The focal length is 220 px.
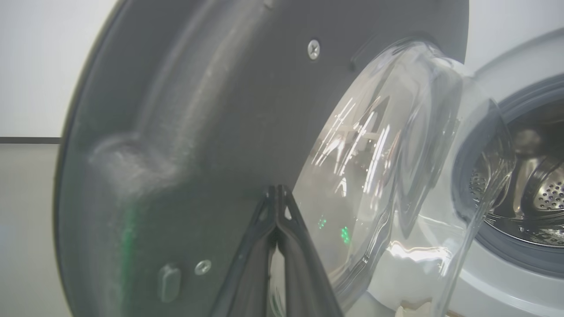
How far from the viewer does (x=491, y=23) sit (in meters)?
0.293

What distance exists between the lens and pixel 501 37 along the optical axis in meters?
0.290

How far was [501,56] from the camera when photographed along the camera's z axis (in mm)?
294

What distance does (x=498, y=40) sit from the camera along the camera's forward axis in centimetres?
29.3
